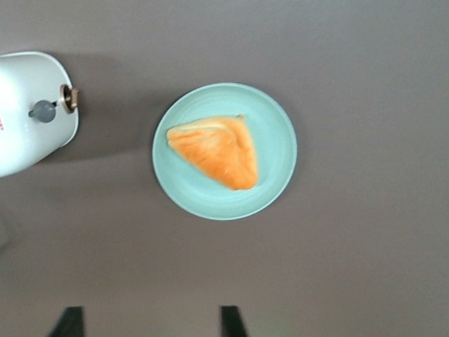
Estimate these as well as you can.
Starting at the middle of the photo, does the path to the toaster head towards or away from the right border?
away from
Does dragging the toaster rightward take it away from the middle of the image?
no
